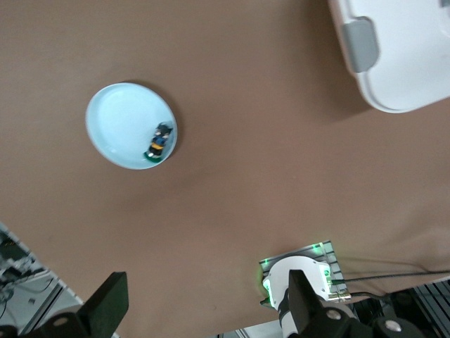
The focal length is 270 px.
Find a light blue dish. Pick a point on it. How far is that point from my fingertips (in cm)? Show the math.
Where the fingertips would meet: pixel (210, 275), depth ≈ 16.4 cm
Light blue dish: pixel (115, 120), depth ≈ 56.8 cm
Forward = object depth - fingertip depth = 56.8 - 16.4 = 40.4 cm
Right of the fingertips ≈ -22.3 cm
Down from the fingertips ≈ -17.1 cm
Straight-line distance = √(forward² + right² + down²) = √(40.4² + (-22.3)² + (-17.1)²) = 49.2 cm
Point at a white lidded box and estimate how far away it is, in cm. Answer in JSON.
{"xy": [407, 56], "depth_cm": 35.7}
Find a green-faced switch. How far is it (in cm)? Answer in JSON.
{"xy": [159, 141], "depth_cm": 54.7}
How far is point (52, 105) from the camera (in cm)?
56.0
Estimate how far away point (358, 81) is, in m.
0.380
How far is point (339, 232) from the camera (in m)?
0.680
